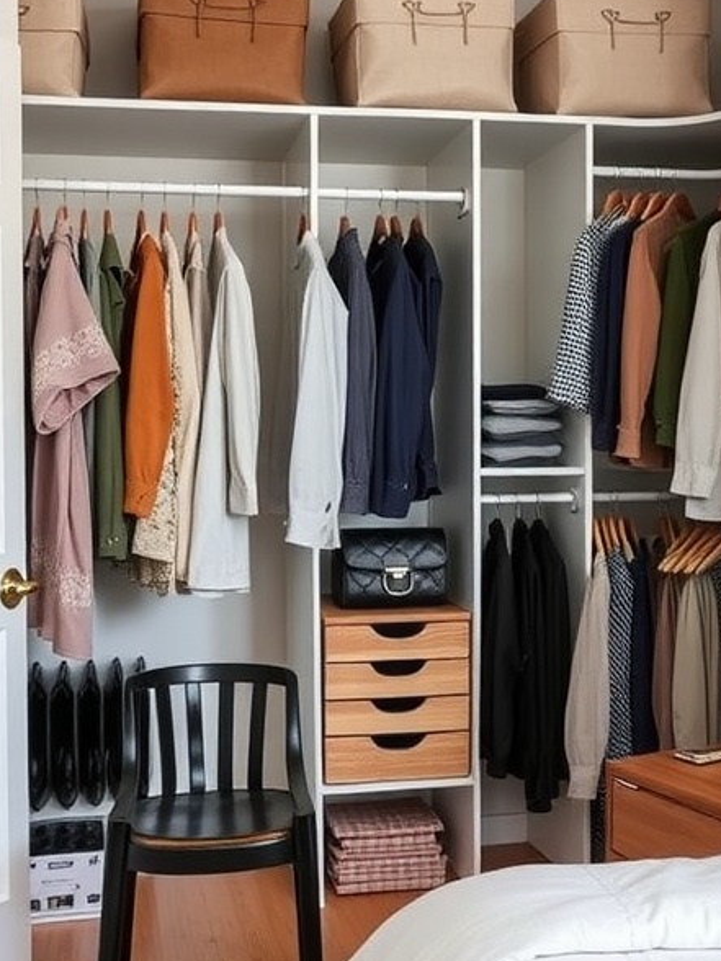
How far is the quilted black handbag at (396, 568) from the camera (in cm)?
366.6
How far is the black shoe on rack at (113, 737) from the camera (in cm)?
375.2
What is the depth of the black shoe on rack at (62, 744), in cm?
370.5
